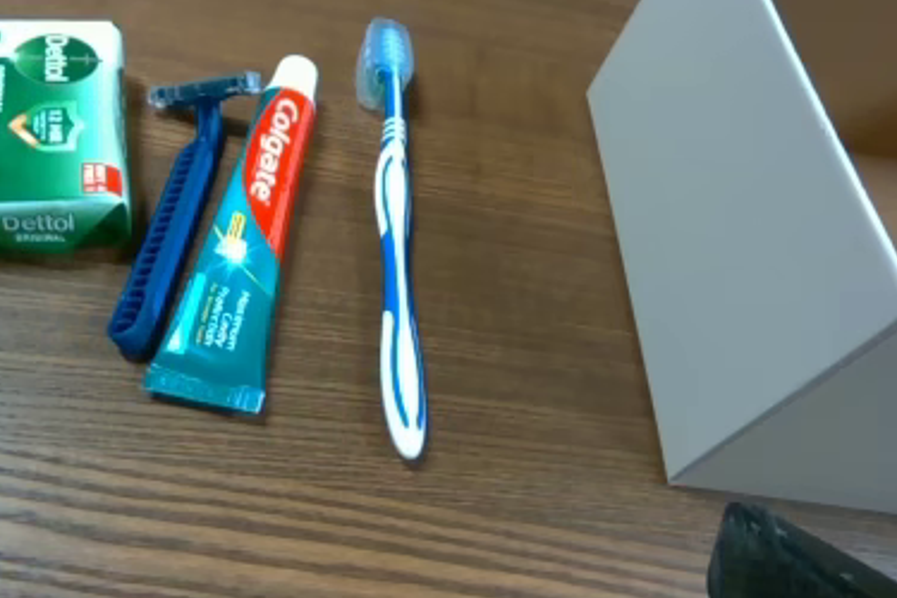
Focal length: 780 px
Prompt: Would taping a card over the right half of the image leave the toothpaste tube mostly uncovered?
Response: Yes

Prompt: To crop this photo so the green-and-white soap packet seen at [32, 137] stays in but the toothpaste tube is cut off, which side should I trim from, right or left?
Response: Right

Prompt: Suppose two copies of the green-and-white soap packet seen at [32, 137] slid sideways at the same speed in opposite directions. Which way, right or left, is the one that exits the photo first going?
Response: Left

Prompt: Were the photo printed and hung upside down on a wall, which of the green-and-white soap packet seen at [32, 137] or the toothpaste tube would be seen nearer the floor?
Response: The green-and-white soap packet

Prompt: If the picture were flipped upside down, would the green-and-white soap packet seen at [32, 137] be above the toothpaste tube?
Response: No

